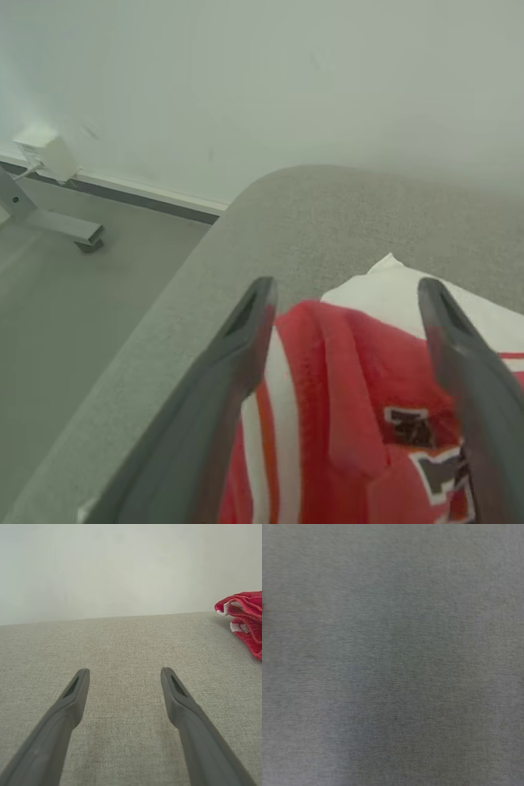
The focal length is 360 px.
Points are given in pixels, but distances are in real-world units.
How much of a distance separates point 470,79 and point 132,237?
0.695 meters

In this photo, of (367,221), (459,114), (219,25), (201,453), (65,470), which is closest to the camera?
(201,453)

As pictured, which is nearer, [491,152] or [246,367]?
[246,367]

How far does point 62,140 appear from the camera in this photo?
72.1 cm

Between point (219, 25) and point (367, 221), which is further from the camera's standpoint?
point (219, 25)

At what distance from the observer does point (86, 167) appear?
0.750 meters

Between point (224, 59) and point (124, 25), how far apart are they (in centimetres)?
13.8

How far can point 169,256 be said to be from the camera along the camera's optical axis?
2.466ft

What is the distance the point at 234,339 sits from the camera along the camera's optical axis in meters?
0.086

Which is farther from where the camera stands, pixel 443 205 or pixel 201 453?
pixel 443 205

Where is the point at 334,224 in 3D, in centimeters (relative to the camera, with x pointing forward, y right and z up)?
(28.4, 5.8, 3.1)

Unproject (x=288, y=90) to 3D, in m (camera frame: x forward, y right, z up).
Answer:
(0.448, 0.033, 0.215)

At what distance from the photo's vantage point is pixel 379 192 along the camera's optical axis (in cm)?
30.7

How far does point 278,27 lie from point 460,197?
0.278 metres

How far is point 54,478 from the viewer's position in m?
0.195

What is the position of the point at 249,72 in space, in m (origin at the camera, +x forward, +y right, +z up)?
(0.455, -0.014, 0.235)

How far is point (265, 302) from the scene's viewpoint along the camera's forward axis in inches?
3.85

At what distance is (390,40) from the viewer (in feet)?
1.165

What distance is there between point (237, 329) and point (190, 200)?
637mm

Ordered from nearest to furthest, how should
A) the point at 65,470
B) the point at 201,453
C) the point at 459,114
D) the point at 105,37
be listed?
the point at 201,453 < the point at 65,470 < the point at 459,114 < the point at 105,37

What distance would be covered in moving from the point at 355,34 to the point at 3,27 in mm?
518

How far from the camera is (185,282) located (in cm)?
26.6

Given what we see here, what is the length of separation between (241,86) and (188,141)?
0.145 metres
